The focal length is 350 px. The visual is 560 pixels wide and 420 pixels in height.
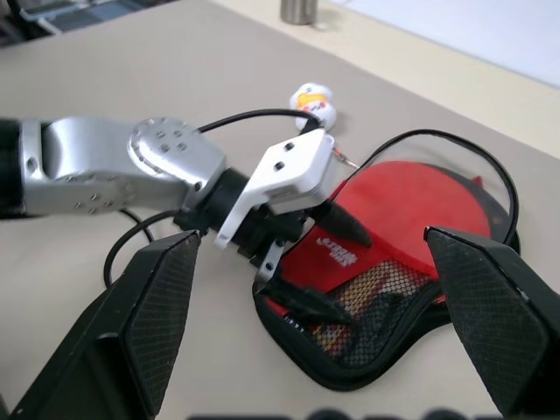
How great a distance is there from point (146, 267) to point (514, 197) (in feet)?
1.359

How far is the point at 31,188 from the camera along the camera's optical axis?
0.647 feet

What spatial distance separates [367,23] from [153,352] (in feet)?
2.486

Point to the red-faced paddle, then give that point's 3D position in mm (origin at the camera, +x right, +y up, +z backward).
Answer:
[419,197], at (146, 13, -348)

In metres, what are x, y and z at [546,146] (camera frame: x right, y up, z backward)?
(0.359, 0.085, -0.451)

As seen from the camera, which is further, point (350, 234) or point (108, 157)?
point (350, 234)

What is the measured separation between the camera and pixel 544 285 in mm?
67

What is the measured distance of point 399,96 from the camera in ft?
1.656

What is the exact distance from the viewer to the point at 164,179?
0.738ft

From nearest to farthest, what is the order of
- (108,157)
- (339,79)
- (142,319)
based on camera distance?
1. (142,319)
2. (108,157)
3. (339,79)

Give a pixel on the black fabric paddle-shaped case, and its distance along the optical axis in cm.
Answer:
(392, 347), 26.1 cm

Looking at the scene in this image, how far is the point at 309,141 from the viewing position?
0.707 ft

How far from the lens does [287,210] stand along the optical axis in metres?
0.228

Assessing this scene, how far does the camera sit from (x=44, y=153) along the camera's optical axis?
0.204 m

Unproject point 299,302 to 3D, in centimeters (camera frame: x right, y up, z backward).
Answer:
(1.8, -6.9, -25.9)

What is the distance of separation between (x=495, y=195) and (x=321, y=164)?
27.1 cm

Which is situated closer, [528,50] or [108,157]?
[108,157]

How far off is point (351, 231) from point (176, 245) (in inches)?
9.11

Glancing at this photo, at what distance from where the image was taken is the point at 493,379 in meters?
0.073
